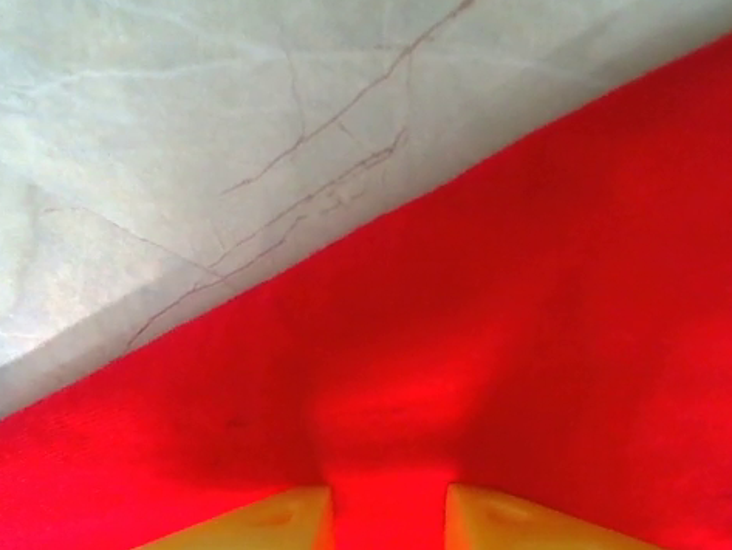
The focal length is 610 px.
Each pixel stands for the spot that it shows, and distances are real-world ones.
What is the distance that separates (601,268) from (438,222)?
20 mm

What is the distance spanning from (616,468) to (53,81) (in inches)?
3.39

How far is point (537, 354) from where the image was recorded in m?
0.08

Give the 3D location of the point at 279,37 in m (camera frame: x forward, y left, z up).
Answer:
(0.065, 0.009, 0.025)

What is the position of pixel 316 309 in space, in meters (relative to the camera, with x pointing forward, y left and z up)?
(0.078, 0.006, -0.004)

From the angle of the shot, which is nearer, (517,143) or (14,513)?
(517,143)

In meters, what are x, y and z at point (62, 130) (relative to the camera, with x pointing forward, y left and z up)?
(0.073, 0.036, 0.017)

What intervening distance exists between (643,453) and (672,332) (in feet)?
0.06

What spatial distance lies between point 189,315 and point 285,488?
0.03 meters

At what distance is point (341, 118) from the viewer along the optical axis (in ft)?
0.22

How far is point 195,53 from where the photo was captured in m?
0.07

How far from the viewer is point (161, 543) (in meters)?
0.07

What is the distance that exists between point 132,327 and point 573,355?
0.198ft

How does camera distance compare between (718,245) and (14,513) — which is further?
(14,513)

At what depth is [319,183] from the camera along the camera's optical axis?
0.236 ft

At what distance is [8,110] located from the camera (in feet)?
0.24

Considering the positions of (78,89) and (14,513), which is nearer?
(78,89)

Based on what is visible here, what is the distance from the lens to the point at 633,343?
0.07 m

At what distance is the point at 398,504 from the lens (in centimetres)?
8.8

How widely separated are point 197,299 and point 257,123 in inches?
1.05

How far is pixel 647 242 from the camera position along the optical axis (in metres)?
0.07
